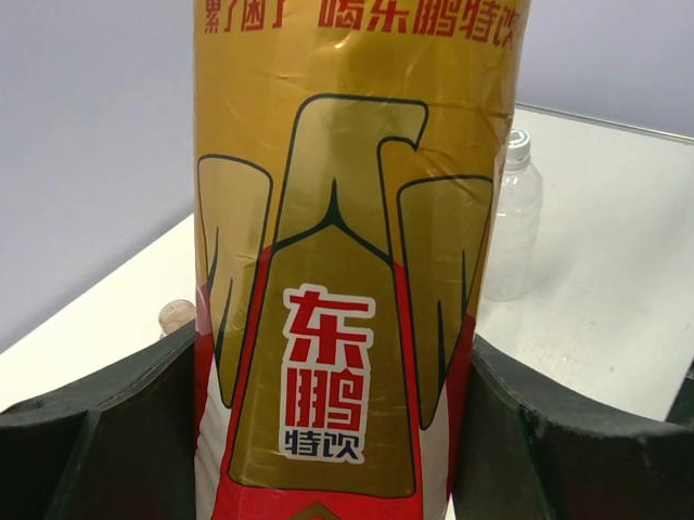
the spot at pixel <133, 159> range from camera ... 688 mm
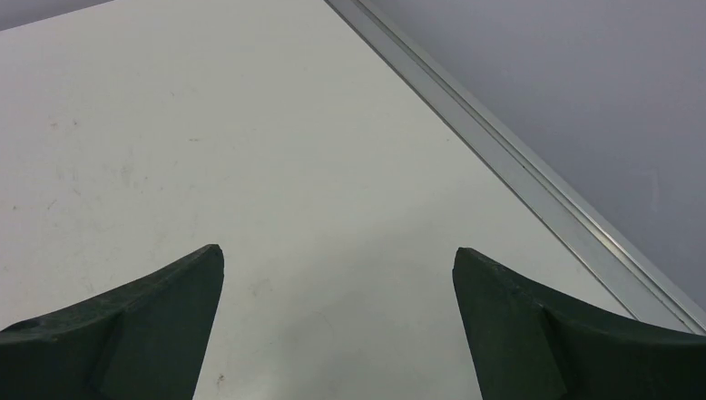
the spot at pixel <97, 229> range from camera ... 264 mm
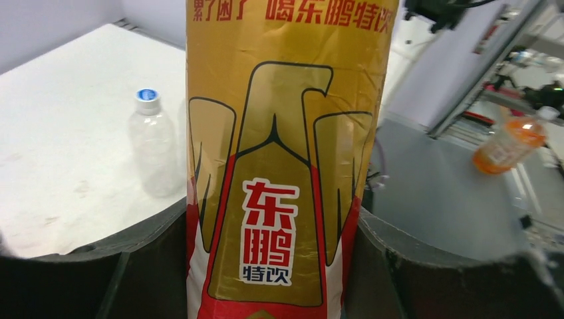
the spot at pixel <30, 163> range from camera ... 509 mm
